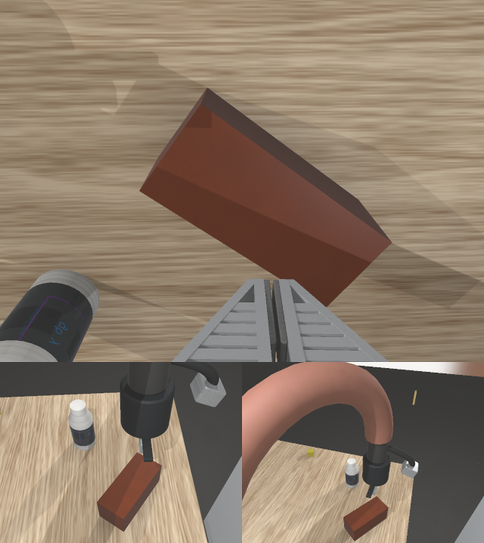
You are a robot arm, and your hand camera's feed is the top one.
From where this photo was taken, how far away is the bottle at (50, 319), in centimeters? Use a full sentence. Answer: The bottle at (50, 319) is at a depth of 22.1 cm.
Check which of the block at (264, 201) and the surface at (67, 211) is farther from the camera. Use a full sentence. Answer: Of the two, the block at (264, 201) and the surface at (67, 211), the farther is the surface at (67, 211).
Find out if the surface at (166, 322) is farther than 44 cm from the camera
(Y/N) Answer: N
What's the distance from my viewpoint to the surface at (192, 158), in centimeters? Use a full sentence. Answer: In camera coordinates, the surface at (192, 158) has a depth of 17.8 cm.
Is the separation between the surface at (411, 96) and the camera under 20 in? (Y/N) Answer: Y
